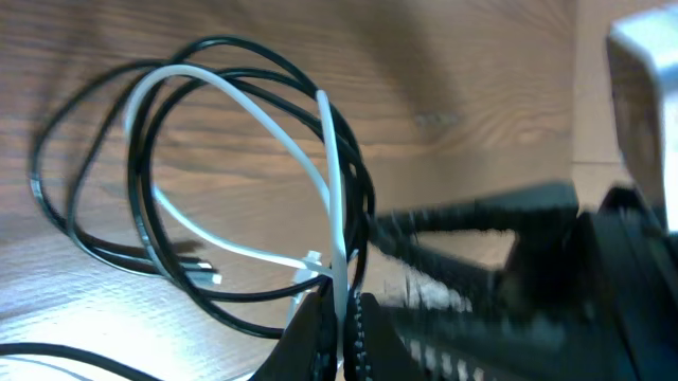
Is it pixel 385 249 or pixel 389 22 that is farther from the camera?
pixel 389 22

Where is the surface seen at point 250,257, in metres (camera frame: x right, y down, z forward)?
(-0.074, 0.054, 0.280)

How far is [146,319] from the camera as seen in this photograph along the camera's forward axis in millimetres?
234

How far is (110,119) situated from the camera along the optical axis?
21.2cm

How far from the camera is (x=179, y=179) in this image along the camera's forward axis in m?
0.240

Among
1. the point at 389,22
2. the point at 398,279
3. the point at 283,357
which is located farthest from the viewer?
the point at 398,279

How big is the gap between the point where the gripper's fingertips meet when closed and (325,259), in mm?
236

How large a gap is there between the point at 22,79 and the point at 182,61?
8.6 centimetres

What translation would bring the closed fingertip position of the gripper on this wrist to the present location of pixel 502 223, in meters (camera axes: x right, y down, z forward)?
(0.061, -0.021, 0.033)

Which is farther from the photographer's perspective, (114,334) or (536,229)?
(114,334)

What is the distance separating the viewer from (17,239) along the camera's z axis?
189mm

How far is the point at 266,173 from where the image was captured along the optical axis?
0.930 ft

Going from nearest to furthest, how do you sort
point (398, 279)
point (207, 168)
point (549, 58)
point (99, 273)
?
point (99, 273)
point (207, 168)
point (398, 279)
point (549, 58)

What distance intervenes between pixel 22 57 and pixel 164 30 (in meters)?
0.077

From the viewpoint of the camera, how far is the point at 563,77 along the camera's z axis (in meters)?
0.691

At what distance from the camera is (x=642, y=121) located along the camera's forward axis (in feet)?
0.284

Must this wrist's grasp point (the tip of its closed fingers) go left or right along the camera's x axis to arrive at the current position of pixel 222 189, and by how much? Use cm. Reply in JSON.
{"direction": "left", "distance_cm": 8.9}

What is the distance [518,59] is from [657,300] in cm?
56.9

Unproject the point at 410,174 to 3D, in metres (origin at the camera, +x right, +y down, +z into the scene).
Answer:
(0.081, -0.020, 0.402)

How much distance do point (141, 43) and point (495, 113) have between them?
47.1 cm

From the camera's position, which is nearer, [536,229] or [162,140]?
[536,229]

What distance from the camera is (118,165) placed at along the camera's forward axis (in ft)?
0.708

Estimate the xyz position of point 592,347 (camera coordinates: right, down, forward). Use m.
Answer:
(0.059, 0.037, 0.081)

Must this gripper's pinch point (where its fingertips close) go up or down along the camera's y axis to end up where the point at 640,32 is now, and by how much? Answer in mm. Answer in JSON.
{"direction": "up", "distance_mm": 71}

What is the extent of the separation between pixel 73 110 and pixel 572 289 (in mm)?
262

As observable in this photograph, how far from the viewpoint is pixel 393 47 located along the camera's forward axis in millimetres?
368

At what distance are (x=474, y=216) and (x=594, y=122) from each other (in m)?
0.769
